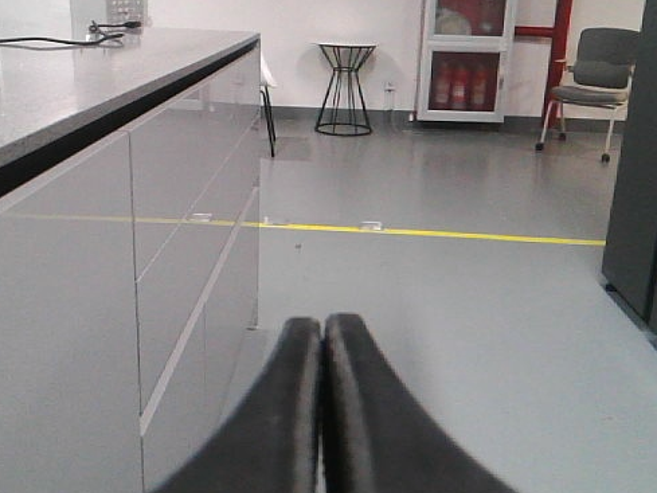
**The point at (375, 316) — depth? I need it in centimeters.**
Approximately 219.8 cm.

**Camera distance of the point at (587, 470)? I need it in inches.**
Approximately 61.1 in.

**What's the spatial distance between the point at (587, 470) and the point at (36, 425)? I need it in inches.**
Approximately 52.7 in.

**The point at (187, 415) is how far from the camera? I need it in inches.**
Approximately 43.8 in.

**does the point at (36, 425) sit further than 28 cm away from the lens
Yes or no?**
Yes.

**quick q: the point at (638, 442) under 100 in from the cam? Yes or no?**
Yes.

